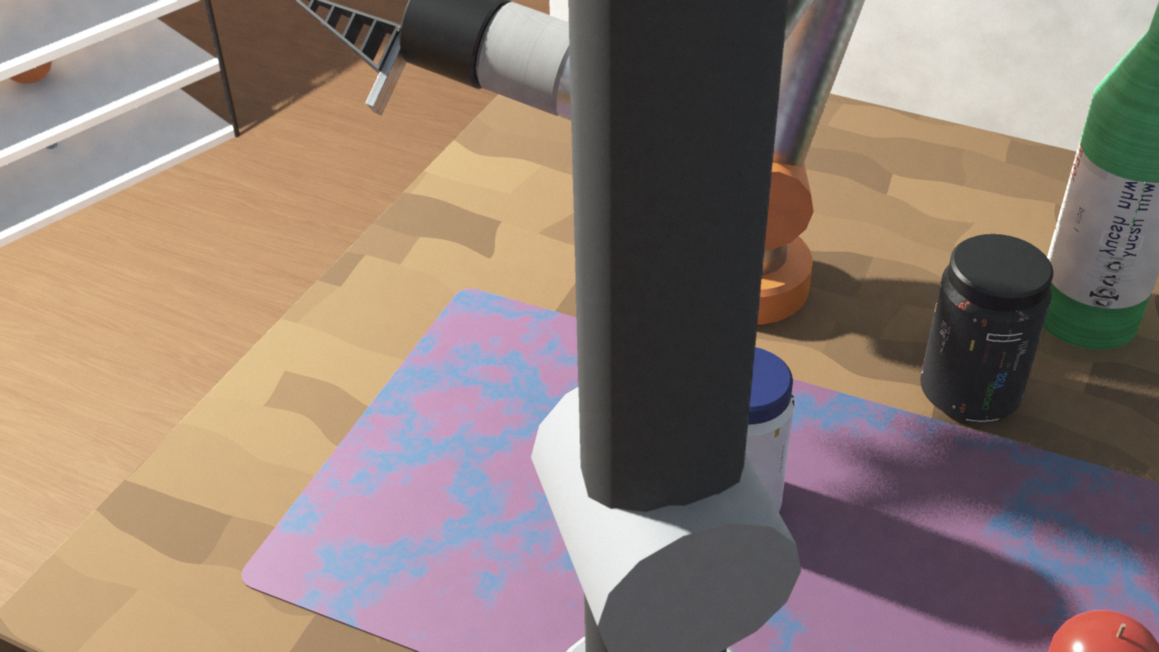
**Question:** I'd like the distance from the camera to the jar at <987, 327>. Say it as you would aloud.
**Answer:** eighty-seven centimetres

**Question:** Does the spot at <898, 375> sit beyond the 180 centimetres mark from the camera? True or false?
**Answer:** false

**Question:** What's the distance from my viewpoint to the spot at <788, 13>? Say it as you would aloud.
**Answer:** seventy-nine centimetres

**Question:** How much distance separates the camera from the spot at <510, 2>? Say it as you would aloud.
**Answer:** eighty-two centimetres

